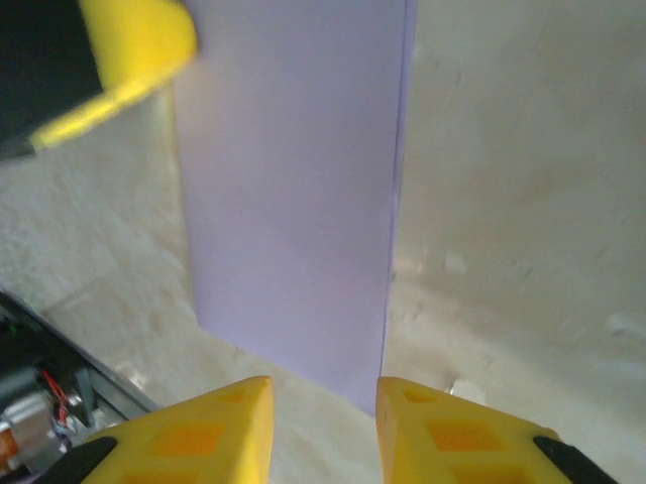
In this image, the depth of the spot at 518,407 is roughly 4 inches.
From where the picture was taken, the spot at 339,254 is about 5 inches away.
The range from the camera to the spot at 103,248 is 9 inches.
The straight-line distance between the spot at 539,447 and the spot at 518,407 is 2 inches.
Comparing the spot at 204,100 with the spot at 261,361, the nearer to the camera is the spot at 204,100.
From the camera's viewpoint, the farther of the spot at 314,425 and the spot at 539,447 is the spot at 314,425.
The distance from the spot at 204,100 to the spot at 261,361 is 4 inches.
